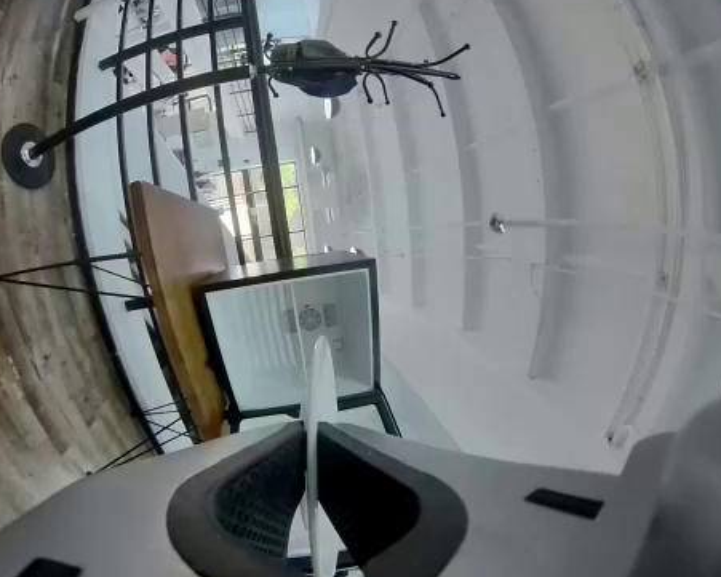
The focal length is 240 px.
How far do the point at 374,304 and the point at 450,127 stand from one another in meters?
4.367

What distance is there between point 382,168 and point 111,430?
5577mm

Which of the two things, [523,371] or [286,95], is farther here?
[286,95]

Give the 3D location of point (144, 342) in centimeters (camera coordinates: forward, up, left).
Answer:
(117.8, -34.7, 141.6)

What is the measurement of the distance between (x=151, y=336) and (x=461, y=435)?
316.6 cm

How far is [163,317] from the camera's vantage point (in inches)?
17.47

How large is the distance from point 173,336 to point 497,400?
3633mm

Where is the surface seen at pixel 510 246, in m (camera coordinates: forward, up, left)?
(3.432, 0.625, -2.218)

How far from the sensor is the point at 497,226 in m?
2.678

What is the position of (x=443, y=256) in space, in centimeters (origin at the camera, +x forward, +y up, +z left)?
(467.9, 61.6, -159.5)

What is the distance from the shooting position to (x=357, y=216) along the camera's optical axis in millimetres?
5171

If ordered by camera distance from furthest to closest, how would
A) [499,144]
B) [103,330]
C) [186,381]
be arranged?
[499,144], [103,330], [186,381]

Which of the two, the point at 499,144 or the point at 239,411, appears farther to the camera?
the point at 499,144

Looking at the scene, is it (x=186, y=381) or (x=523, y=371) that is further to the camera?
(x=523, y=371)

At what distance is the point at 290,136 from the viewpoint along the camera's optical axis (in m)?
4.515

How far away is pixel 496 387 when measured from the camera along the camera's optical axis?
123.99 inches

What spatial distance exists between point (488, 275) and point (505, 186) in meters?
1.432

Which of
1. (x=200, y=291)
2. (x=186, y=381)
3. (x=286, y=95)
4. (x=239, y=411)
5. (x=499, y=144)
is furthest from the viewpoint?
(x=286, y=95)

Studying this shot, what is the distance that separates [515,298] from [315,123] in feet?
16.183

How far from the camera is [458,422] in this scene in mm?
2613

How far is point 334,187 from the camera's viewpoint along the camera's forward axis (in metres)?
4.883

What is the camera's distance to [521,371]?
3346mm

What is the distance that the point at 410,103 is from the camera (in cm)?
436.4
